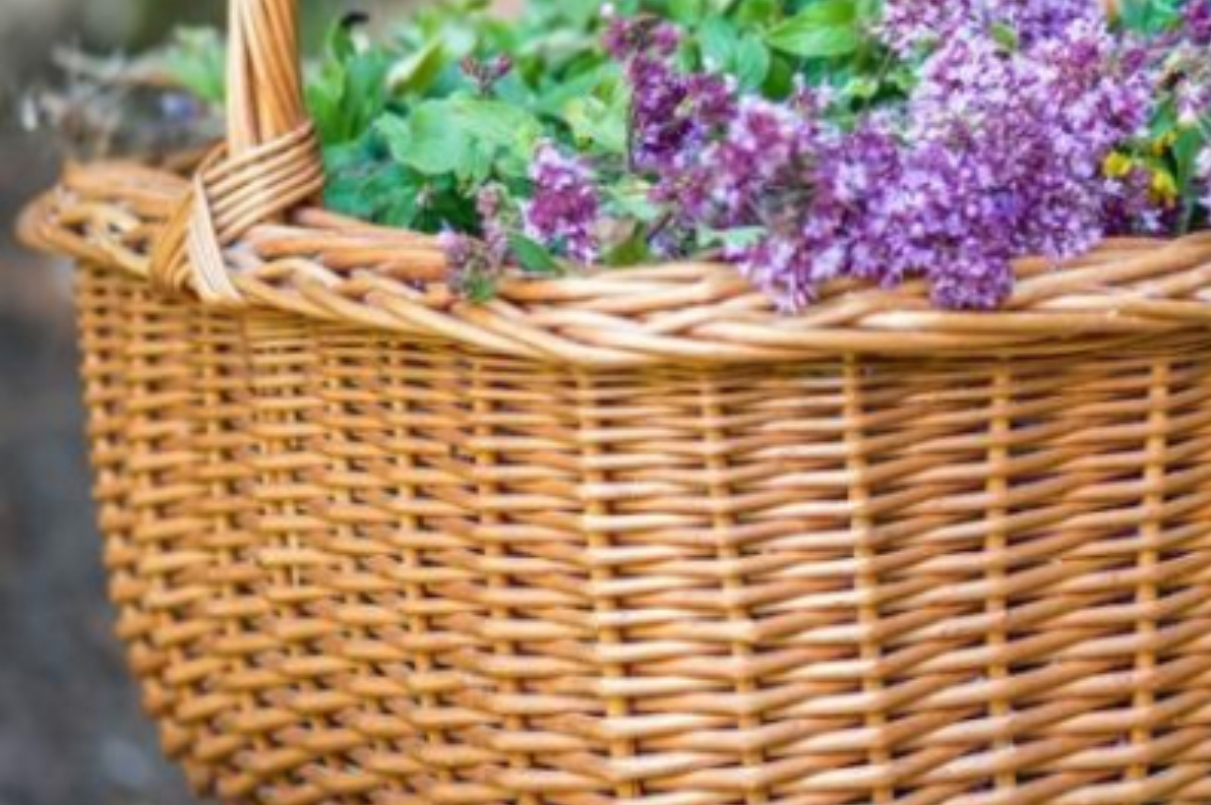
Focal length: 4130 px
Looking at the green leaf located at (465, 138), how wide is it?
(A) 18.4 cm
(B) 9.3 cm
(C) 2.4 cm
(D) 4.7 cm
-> (C) 2.4 cm
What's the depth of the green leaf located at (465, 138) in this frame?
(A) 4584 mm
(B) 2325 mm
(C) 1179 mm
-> (C) 1179 mm
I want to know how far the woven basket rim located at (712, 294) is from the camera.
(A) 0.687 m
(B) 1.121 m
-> (B) 1.121 m
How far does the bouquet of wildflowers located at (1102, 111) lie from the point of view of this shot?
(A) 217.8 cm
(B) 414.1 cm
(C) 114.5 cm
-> (C) 114.5 cm
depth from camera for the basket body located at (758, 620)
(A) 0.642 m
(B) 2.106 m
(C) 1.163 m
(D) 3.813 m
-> (C) 1.163 m
